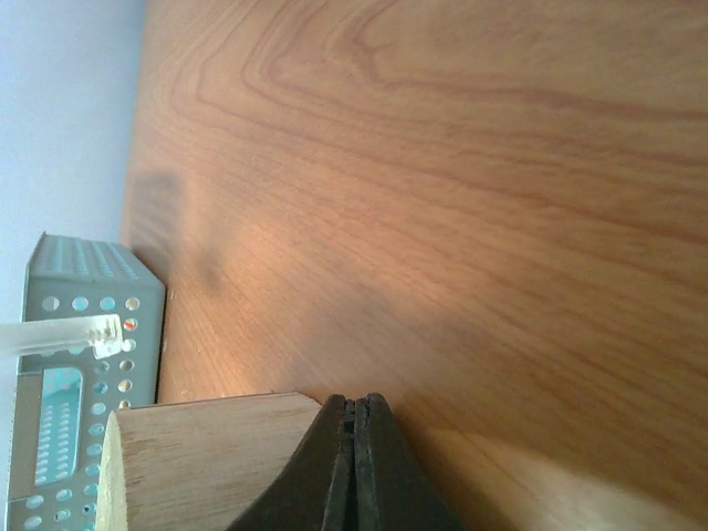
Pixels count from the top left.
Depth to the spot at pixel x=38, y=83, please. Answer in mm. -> around 597 millimeters
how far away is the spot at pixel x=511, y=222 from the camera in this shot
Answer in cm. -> around 7.2 centimeters
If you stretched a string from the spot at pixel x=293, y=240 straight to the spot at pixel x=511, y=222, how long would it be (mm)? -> around 84 millimeters
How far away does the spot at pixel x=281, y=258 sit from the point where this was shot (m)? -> around 0.151 meters
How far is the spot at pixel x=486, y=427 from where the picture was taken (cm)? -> around 7.4 centimeters
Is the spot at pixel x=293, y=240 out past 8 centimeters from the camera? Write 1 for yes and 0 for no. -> 1
